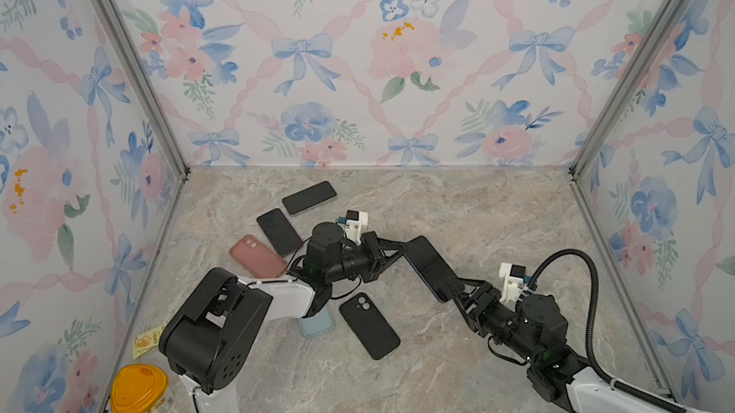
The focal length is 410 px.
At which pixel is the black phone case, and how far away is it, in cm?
(366, 321), 93.6 cm
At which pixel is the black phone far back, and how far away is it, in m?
(301, 201), 1.150 m
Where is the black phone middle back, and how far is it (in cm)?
(283, 237), 108.6 cm
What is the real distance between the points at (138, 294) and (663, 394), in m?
1.21
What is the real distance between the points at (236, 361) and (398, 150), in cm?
86.1
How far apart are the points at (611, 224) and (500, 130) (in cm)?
39.0
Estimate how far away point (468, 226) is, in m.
1.11
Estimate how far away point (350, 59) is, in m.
1.00
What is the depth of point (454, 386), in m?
0.85
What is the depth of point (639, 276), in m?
1.01
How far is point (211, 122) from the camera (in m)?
1.14
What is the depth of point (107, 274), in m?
0.91
